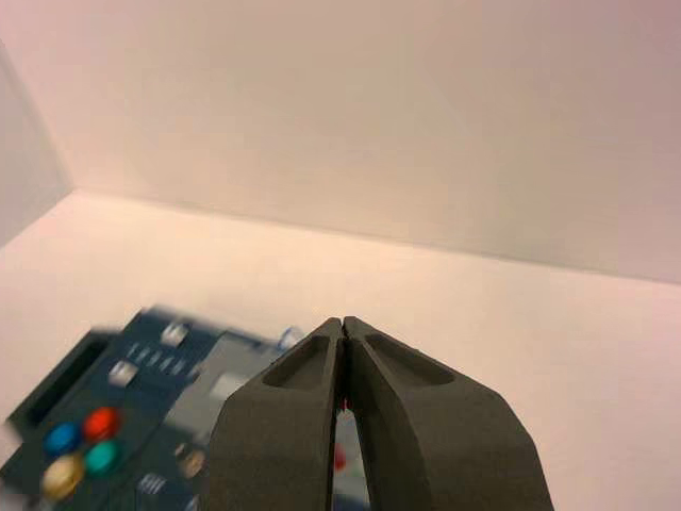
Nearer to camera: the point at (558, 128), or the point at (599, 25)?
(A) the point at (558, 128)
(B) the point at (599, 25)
B
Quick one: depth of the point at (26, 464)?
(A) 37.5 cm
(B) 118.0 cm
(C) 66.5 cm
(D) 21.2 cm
A
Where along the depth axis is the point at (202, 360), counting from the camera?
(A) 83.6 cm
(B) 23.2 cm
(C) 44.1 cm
C
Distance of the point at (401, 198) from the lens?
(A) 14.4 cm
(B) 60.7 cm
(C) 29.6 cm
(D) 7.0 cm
B
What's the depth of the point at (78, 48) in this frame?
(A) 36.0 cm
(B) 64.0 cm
B
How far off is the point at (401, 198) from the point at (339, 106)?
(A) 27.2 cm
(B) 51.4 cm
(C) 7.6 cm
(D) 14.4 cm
D
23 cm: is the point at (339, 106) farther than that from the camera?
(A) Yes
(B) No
A
